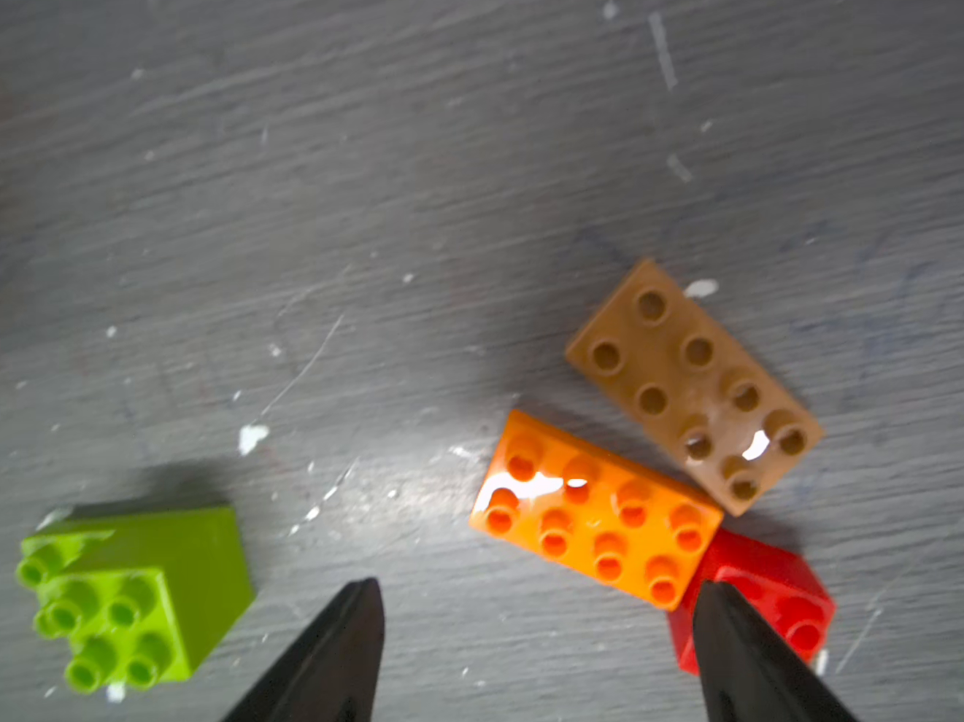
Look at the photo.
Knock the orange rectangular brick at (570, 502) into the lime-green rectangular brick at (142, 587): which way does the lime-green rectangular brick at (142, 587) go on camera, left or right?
left

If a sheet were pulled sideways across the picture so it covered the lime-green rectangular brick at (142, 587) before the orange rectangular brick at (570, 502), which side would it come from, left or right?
left

